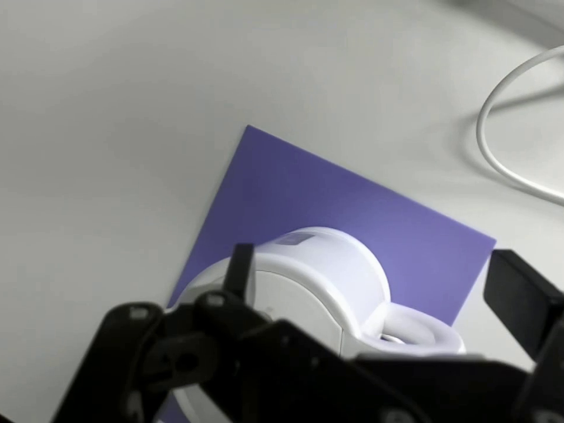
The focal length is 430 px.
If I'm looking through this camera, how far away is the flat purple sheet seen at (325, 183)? 41.9 centimetres
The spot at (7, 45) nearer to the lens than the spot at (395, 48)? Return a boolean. false
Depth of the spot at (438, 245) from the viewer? 39.0 centimetres
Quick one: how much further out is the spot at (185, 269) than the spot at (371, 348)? 23.2 centimetres
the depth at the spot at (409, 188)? 39.7 centimetres
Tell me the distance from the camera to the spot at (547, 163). 36.4 centimetres
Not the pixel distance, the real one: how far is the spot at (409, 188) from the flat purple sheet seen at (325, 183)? 7.9 centimetres
